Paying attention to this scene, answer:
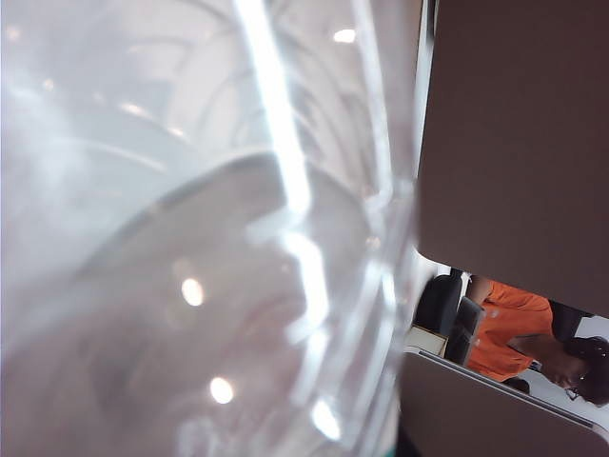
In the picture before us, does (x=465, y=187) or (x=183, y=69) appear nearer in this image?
(x=183, y=69)

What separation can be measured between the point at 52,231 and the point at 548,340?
1941 mm

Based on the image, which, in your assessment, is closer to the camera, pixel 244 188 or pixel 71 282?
pixel 71 282

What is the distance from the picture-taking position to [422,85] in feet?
1.667

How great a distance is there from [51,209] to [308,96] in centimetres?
20.3

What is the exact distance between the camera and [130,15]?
0.650 feet

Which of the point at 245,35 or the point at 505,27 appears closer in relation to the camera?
the point at 245,35

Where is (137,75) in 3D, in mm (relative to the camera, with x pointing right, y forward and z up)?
(-83, 210, 73)

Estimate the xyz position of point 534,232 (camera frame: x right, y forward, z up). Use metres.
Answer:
(0.252, 0.489, -0.006)

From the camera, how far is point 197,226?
267 mm

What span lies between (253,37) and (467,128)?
29.2 centimetres

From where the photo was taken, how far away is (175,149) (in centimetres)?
24.1

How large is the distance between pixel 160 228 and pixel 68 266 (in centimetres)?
5.1

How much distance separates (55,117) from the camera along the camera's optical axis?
185mm

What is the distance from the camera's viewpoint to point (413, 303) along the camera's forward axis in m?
0.825

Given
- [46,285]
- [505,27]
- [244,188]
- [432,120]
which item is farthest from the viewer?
[432,120]

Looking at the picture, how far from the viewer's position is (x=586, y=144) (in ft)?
1.359

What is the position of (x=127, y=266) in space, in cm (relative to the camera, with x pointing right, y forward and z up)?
(-9.8, 23.2, -2.1)

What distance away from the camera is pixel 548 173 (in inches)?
17.61

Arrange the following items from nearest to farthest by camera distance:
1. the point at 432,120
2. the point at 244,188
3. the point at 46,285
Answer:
the point at 46,285 < the point at 244,188 < the point at 432,120

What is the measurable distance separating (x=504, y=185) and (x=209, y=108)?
35.7 cm

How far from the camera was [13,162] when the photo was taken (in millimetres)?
176

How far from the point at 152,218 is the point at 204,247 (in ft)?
0.142
